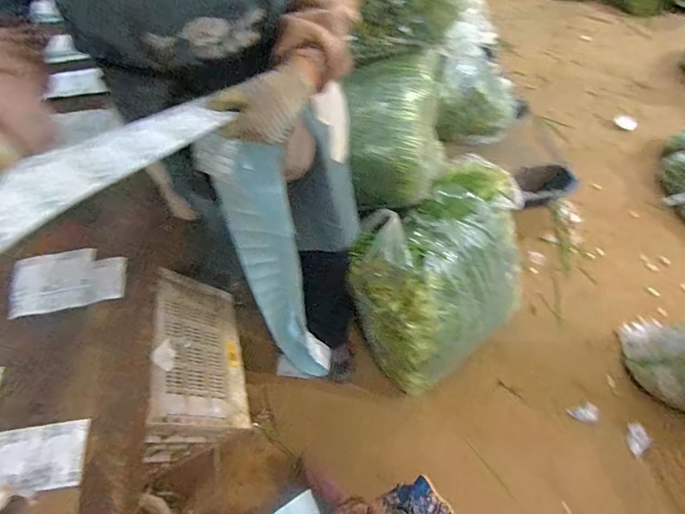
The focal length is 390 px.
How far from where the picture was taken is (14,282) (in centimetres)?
57.3

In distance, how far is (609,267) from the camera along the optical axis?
1424 mm

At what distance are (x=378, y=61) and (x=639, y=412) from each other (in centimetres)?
130.5

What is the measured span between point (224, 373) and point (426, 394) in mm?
644

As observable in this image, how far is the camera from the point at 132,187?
2.082 feet

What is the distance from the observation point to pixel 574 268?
1.438m

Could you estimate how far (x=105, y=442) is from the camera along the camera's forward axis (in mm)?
473

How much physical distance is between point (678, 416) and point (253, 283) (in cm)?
128.1

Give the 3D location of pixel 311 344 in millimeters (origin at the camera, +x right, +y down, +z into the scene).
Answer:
(-85, 241, 1078)

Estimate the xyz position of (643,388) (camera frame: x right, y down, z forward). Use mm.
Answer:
(927, 405, 1208)

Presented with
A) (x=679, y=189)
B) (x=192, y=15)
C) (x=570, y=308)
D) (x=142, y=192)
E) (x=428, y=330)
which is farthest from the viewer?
(x=679, y=189)

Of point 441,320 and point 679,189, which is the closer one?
point 441,320

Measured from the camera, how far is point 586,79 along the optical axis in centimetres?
192.0

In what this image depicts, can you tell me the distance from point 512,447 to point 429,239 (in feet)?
2.279

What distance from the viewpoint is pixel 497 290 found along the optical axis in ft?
3.666

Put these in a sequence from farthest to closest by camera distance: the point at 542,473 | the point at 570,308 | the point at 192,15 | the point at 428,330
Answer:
the point at 570,308 → the point at 542,473 → the point at 428,330 → the point at 192,15

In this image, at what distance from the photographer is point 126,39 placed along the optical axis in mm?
480

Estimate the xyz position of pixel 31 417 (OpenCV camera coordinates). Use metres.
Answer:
(-0.386, 0.199, 0.487)

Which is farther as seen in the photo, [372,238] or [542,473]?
[542,473]

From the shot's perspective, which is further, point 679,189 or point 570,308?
point 679,189

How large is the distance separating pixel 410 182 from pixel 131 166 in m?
0.749

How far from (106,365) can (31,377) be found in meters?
0.096

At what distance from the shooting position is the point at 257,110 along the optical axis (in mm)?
491
